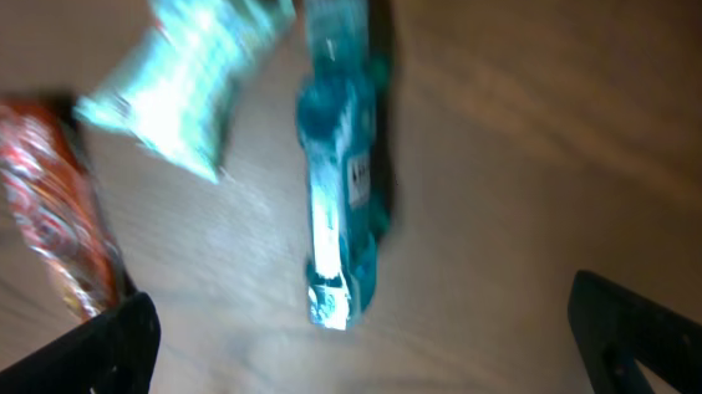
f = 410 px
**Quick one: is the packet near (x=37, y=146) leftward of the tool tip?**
yes

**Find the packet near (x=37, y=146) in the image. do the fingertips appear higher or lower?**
In the image, the fingertips appear lower than the packet near (x=37, y=146).

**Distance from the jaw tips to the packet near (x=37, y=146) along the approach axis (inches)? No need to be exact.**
The packet near (x=37, y=146): 6 inches.

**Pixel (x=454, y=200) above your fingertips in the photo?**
Yes.

